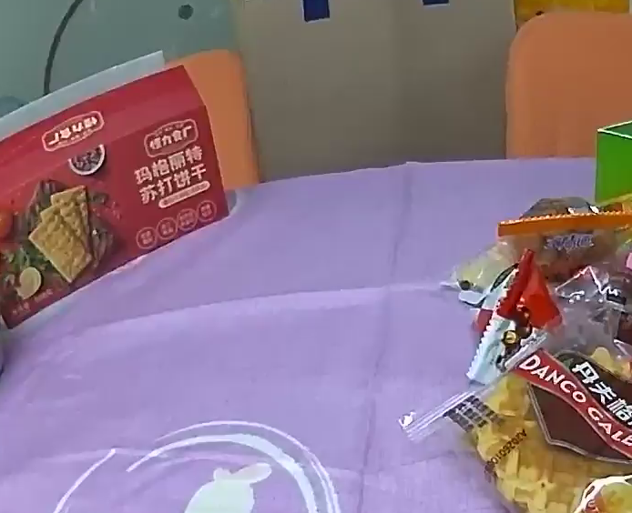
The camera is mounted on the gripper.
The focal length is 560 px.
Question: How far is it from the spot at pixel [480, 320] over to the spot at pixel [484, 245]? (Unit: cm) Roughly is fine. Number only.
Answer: 13

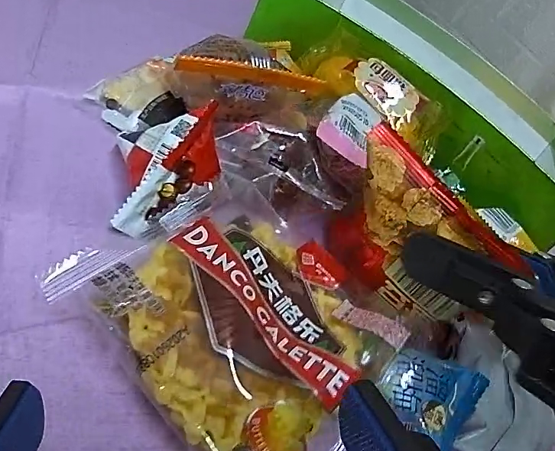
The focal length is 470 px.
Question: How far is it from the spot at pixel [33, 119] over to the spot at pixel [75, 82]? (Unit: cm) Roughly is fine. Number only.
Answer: 4

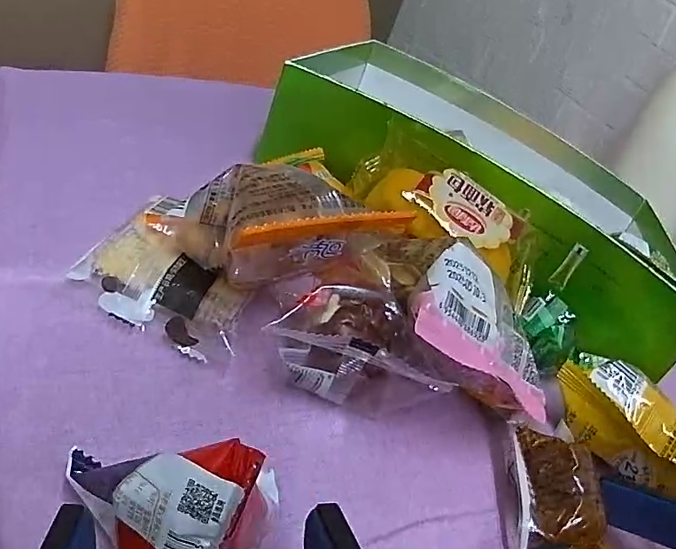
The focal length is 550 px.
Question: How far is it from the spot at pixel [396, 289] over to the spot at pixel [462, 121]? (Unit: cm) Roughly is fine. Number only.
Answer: 33

